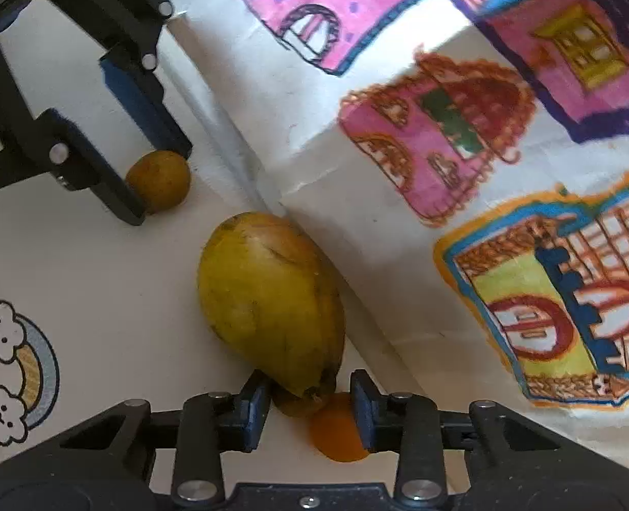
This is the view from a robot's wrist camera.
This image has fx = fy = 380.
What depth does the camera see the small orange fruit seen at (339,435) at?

6.0 inches, roughly.

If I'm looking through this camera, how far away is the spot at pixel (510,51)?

Roughly 3.0 inches.

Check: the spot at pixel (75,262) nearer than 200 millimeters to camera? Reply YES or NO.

YES

